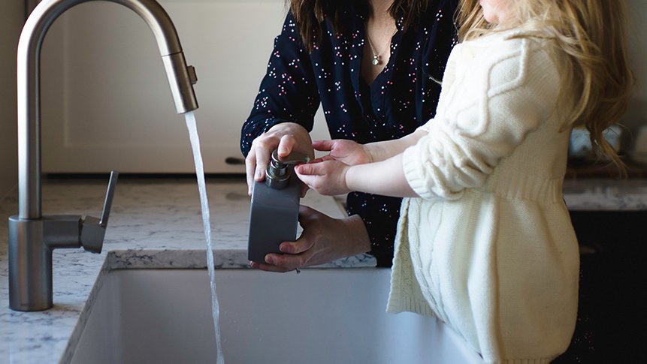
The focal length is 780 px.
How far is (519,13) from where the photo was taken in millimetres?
900

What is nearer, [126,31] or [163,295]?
[163,295]

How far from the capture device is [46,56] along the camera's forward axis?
1.76 m

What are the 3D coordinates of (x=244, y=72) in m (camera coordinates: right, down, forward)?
(-0.18, -0.26, 1.83)

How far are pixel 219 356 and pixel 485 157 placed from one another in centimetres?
50

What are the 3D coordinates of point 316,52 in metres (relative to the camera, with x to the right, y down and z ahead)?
(-0.01, -0.21, 1.26)

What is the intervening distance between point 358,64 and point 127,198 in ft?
2.15

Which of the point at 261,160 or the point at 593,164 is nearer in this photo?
the point at 261,160

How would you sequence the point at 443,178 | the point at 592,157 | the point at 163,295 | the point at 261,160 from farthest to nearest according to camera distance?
the point at 592,157, the point at 163,295, the point at 261,160, the point at 443,178

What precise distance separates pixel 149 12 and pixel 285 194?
0.30 meters

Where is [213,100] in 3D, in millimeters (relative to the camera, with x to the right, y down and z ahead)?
(-259, -192, 1835)

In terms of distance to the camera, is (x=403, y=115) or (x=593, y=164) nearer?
(x=403, y=115)

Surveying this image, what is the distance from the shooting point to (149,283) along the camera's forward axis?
123cm

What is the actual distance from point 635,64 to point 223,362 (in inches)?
53.1

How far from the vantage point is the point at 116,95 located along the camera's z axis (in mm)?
1801

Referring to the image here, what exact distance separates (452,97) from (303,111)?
1.52 ft

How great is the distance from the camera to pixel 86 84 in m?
1.78

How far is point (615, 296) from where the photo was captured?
5.10 ft

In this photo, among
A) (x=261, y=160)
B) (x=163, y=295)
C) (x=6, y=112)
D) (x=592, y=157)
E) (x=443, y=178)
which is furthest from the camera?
(x=592, y=157)

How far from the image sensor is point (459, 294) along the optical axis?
0.94 metres

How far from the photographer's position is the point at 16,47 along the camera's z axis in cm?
167

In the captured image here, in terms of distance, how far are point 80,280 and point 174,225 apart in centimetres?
37

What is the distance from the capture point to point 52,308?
3.02 feet
